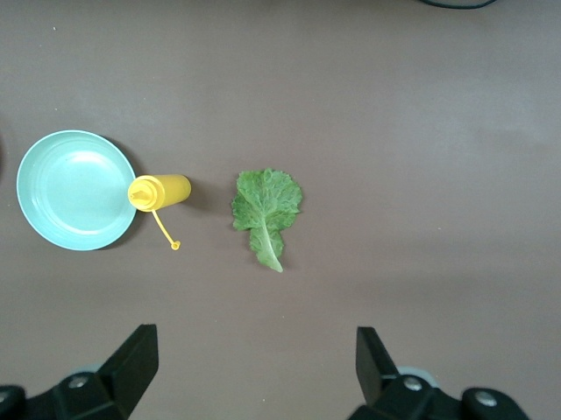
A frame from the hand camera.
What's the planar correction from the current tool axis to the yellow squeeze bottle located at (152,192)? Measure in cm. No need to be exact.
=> Left: 15 cm, then up: 5 cm
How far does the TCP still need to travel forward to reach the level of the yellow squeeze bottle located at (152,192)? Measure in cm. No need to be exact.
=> Approximately 27 cm
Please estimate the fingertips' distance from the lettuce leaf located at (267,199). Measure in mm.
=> Approximately 407 mm
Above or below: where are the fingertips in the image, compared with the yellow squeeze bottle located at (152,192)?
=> Below
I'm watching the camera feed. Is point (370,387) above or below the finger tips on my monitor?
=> Below
